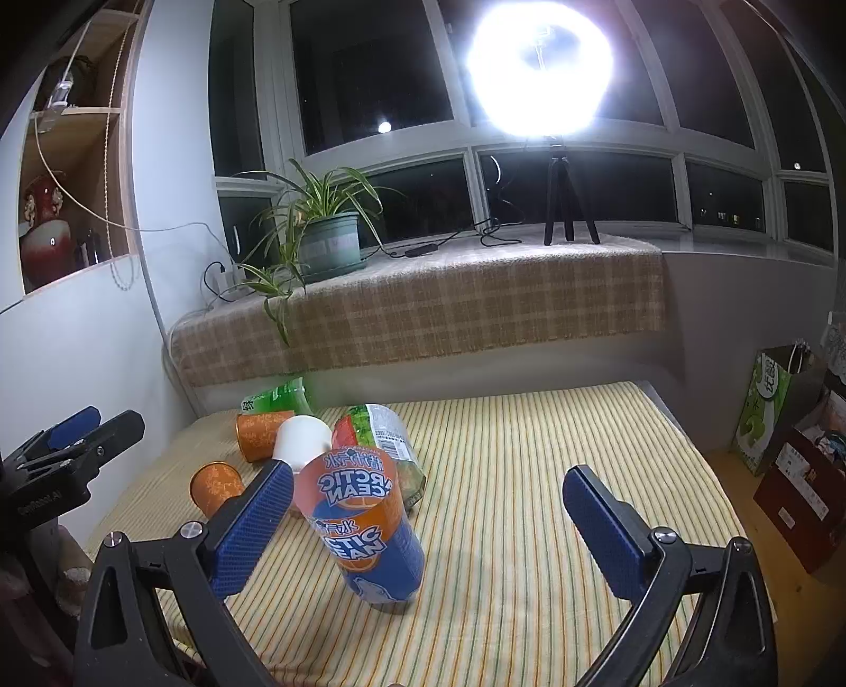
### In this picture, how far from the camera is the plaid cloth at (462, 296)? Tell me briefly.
It's roughly 17.4 in from the lens.

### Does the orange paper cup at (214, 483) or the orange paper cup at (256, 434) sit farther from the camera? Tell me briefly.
The orange paper cup at (256, 434), I'd say.

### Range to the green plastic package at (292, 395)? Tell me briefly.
It's roughly 18.5 in from the lens.

